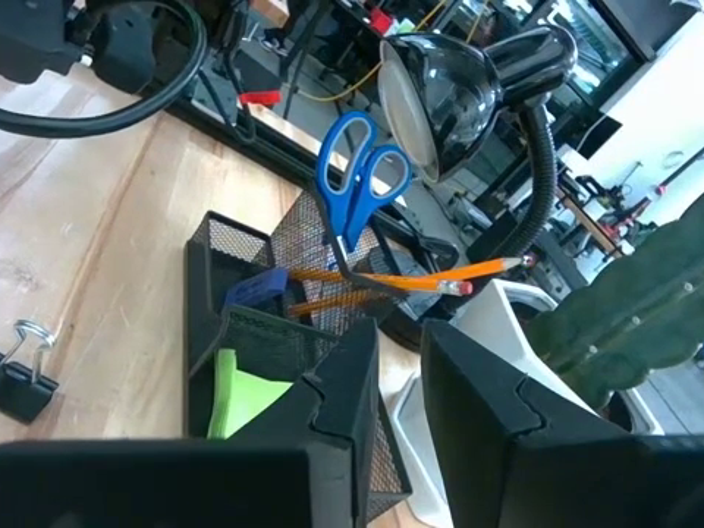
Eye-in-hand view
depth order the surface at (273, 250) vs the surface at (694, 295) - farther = The surface at (273, 250).
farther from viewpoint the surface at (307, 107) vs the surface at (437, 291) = The surface at (307, 107).
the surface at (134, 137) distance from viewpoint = 42.0 cm.
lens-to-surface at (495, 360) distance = 8.2 cm.
